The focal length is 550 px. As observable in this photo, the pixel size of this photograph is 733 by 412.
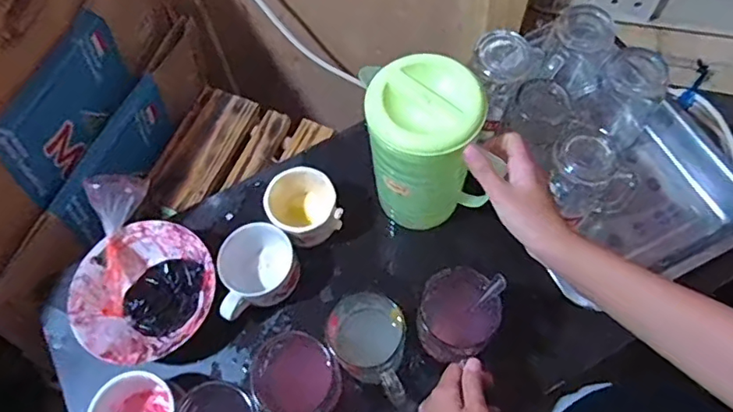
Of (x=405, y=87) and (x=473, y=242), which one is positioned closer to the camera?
(x=405, y=87)

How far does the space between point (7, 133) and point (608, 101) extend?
0.722m

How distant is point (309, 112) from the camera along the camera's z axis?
110.9cm

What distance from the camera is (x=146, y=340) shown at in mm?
601

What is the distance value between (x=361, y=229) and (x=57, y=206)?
0.389m

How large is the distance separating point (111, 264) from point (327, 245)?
0.243 metres

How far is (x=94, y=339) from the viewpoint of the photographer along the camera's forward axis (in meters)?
0.584

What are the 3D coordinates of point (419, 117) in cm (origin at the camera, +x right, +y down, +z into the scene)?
(4.8, -8.0, 49.9)

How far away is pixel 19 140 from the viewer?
0.655 m

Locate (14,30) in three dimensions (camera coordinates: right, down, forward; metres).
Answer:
(-0.413, -0.205, 0.650)

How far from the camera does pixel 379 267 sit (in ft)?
2.193

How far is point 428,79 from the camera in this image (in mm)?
514

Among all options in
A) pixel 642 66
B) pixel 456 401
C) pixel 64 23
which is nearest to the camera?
pixel 456 401

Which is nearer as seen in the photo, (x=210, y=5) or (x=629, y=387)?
(x=629, y=387)

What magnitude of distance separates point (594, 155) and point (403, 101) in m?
0.215

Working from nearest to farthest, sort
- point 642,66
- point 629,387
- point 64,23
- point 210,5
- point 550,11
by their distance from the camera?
1. point 629,387
2. point 642,66
3. point 64,23
4. point 550,11
5. point 210,5

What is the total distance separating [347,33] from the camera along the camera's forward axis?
36.60 inches

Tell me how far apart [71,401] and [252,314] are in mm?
213

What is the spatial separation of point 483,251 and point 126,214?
16.33 inches

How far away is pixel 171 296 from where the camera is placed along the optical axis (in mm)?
617

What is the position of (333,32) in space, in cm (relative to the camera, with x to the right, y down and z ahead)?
(-5.6, -29.2, 93.2)

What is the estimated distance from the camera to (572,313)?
61.5 centimetres

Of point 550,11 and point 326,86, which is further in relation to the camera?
point 326,86
